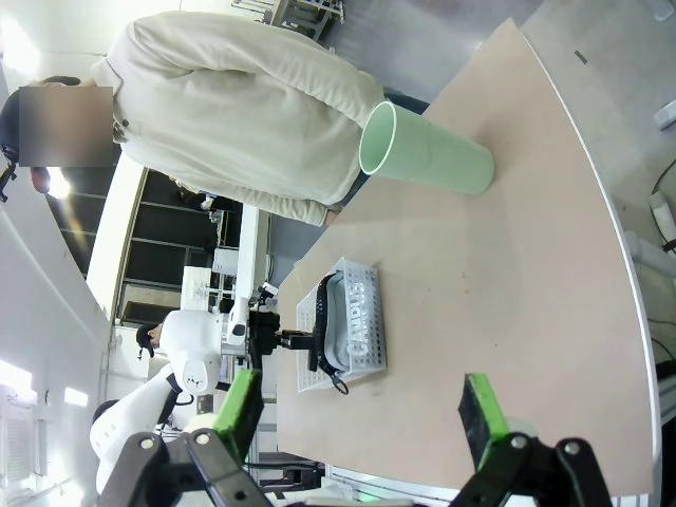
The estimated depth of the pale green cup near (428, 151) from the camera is 36.3 cm.
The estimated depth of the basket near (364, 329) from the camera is 60.1 cm.
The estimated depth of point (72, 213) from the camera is 410.3 cm.
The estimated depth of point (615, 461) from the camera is 22.9 cm.
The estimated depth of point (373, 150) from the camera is 40.6 cm.
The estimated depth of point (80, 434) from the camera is 387.7 cm.
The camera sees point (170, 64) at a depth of 61.1 cm.
